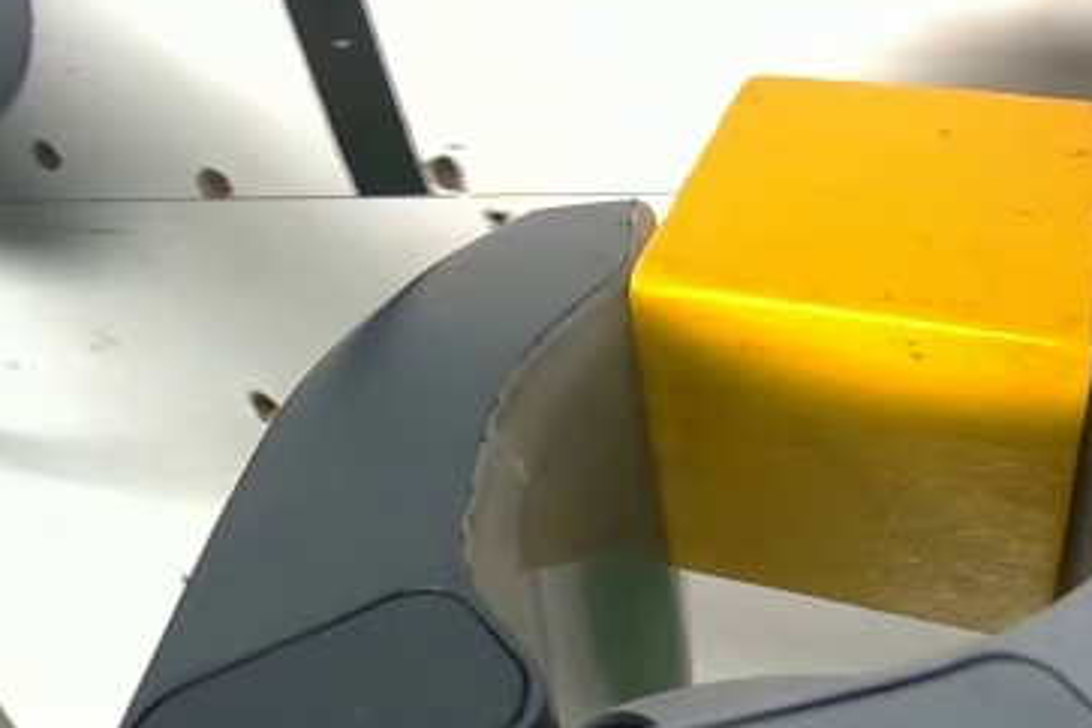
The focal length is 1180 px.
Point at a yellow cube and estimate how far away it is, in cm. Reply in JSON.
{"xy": [879, 350], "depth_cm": 9.7}
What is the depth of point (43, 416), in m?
0.353
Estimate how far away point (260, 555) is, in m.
0.080
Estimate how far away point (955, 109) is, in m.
0.118
